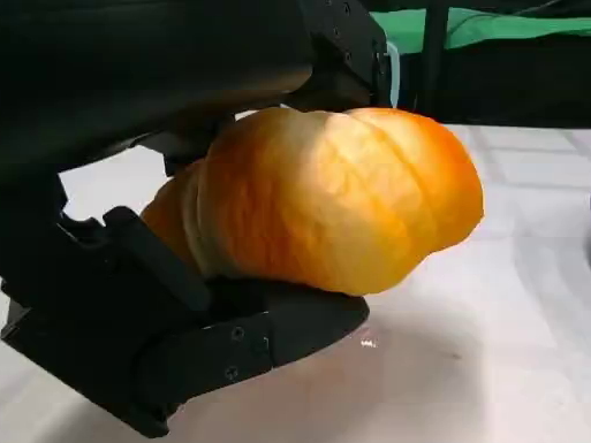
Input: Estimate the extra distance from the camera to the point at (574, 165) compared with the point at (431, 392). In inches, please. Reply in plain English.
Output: The distance from the camera to the point at (574, 165) exceeds that to the point at (431, 392) by 8 inches.
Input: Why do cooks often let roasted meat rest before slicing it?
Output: Resting helps the meat keep more of its juices when it is cut.
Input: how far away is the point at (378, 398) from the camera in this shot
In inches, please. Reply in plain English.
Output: Along the camera's viewing axis, the point at (378, 398) is 6 inches out.
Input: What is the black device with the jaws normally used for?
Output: It is a gripper, used for grasping and picking things up.
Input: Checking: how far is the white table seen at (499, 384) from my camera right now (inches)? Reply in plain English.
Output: From where the picture was taken, the white table seen at (499, 384) is about 6 inches away.
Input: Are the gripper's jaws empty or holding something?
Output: Holding something
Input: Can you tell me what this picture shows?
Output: A black gripper is holding a golden-brown, croissant-like bread roll above a white surface, with some green material in the dark background.
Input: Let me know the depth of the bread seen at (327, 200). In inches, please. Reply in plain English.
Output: The bread seen at (327, 200) appears at a camera distance of 4 inches.
